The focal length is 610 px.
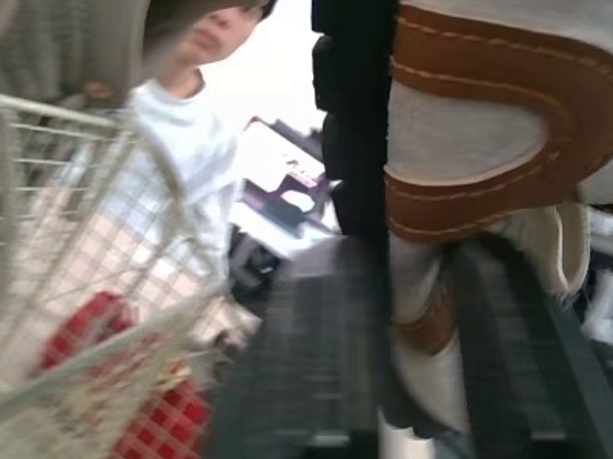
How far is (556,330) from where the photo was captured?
68 mm

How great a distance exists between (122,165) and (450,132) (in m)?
0.226

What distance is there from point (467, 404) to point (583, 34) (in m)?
0.045

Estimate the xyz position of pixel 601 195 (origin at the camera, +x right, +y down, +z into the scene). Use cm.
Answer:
(3.9, -0.5, 7.9)

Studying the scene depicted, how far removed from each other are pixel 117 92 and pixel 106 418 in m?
0.178

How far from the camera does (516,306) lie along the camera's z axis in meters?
0.071

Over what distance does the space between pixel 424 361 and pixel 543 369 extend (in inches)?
1.46

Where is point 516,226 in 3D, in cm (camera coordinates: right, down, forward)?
(3.0, -0.1, 8.4)

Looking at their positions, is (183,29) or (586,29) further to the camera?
(183,29)

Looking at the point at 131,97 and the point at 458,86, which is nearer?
the point at 458,86

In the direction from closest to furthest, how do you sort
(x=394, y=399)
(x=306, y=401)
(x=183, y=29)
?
1. (x=306, y=401)
2. (x=394, y=399)
3. (x=183, y=29)

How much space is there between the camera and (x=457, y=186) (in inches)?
3.10

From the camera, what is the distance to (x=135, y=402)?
0.319 m

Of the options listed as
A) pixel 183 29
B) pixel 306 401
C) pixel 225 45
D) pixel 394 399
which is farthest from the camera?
pixel 225 45

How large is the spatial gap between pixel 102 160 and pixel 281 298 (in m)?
0.215

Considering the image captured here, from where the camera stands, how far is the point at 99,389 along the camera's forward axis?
0.322 metres

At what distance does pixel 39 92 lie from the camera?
21.5 centimetres

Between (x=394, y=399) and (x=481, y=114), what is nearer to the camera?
(x=481, y=114)

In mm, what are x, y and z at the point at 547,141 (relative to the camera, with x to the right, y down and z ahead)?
(30, -11, 74)

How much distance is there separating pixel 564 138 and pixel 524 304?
21 mm

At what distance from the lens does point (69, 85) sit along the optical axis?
22.0 centimetres

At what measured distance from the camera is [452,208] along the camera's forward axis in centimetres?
8.0

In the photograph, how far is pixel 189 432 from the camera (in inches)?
13.49
